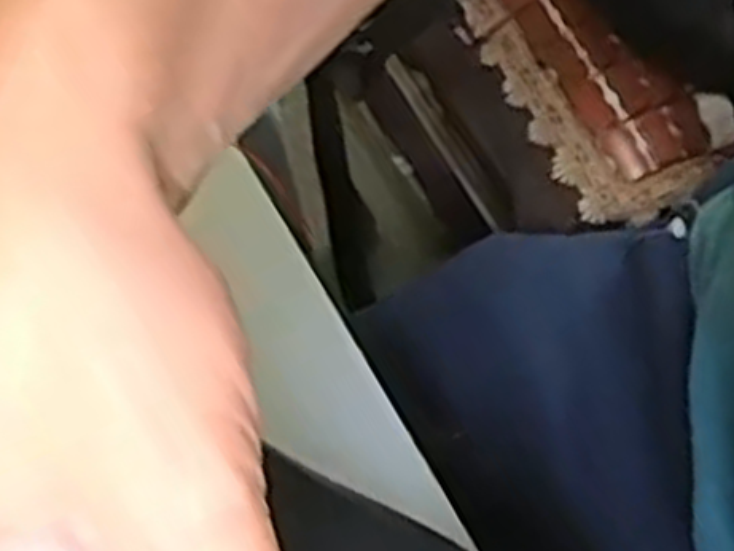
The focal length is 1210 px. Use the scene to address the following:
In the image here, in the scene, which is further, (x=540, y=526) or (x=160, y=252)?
(x=540, y=526)

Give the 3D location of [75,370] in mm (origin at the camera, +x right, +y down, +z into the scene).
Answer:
(-43, 14, 186)

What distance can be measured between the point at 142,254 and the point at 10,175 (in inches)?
0.92

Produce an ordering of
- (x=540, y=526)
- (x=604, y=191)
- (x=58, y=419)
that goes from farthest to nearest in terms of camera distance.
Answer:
(x=604, y=191) > (x=540, y=526) > (x=58, y=419)

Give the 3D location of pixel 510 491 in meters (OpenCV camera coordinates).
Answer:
(0.059, 0.089, 0.491)

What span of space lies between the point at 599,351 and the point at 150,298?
360 millimetres

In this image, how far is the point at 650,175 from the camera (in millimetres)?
615

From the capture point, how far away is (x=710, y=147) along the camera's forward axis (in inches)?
24.44

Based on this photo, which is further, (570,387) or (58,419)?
(570,387)

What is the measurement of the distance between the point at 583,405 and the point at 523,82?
0.210 metres

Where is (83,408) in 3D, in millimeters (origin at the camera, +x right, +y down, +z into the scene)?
(-42, 20, 184)

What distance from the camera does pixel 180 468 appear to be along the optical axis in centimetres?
18.5

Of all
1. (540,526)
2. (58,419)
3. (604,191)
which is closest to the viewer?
(58,419)

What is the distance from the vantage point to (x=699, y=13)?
0.578m

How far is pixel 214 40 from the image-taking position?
8.96 inches

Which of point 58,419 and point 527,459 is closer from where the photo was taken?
point 58,419

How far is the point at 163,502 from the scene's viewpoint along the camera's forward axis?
7.21 inches

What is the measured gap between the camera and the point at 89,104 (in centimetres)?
20.6

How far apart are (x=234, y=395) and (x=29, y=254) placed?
0.038 metres

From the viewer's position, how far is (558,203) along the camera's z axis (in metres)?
0.634

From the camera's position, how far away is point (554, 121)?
25.04 inches

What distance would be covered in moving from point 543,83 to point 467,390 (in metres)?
0.197

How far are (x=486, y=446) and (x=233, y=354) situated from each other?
32.4 centimetres
